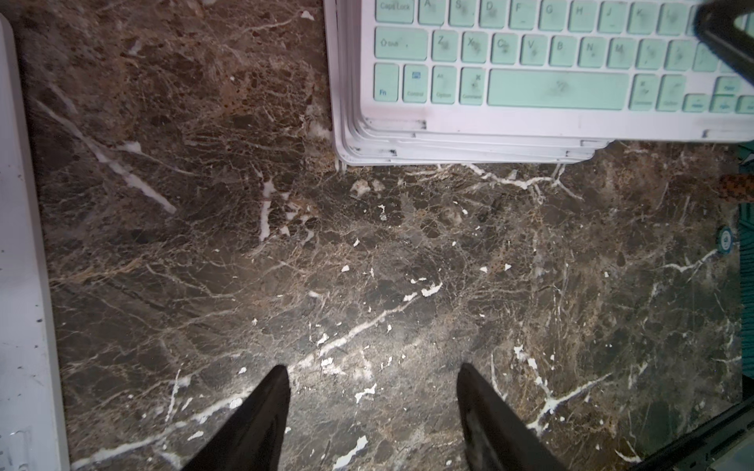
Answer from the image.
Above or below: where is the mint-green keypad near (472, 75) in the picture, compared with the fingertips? Above.
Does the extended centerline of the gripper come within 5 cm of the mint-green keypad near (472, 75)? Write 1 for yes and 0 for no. 0
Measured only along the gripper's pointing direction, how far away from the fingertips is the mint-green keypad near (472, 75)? 5.1 in.
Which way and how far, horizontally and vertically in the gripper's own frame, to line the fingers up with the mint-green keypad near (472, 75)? Right: 2.6 in and up: 3.7 in.
